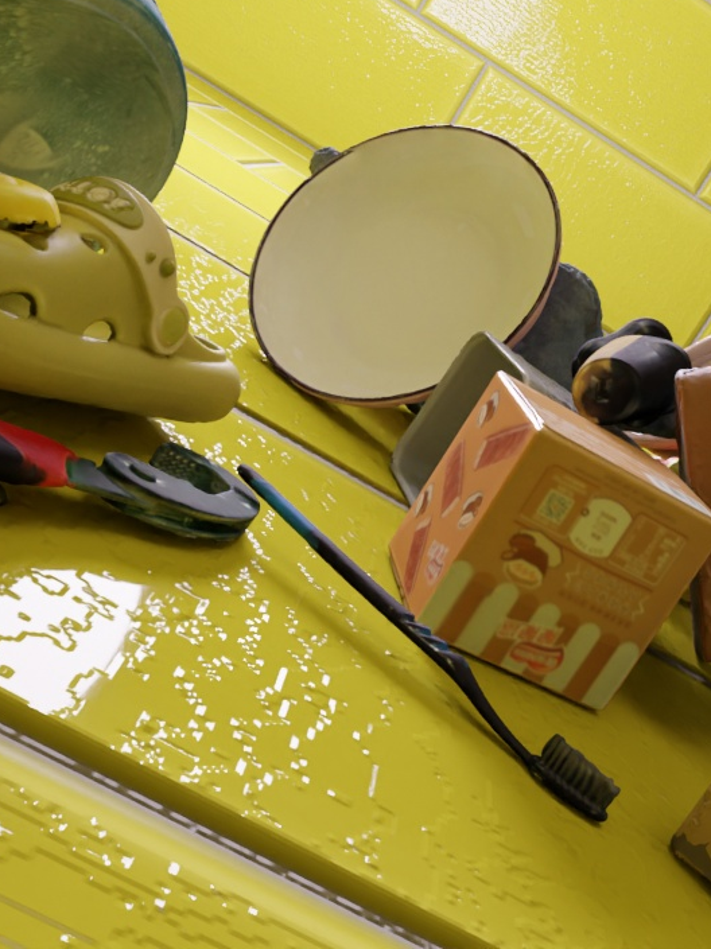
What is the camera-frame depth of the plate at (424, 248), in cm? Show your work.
Edge pixels: (251, 266), (559, 266)
Physical span across the line of sight ≈ 18.1 cm
Apparent span = 559 − 251 = 308 px
Focal length ≈ 1240 px
Depth = focal length × physical span / apparent span = 1240 × 18.1 / 308 = 72.9 cm
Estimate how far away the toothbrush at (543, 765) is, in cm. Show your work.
Edge pixels: (235, 470), (613, 802)
Physical span across the line of sight ≈ 17.9 cm
Apparent span = √((613 − 235)² + (802 − 470)²) = 503 px
Depth = focal length × physical span / apparent span = 1240 × 17.9 / 503 = 44.1 cm
